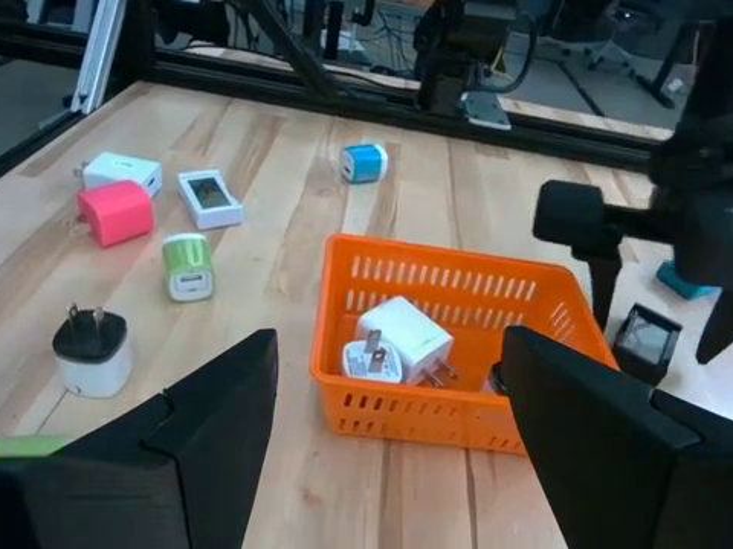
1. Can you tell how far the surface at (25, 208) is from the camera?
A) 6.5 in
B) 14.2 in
B
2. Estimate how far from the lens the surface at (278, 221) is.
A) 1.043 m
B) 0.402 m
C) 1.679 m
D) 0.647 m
B
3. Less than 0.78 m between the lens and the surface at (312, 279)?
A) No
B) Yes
B
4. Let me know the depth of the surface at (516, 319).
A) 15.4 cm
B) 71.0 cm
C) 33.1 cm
C
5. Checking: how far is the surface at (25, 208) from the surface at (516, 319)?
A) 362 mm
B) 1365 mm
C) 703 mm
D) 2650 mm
A
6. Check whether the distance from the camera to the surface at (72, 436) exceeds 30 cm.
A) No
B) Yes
A
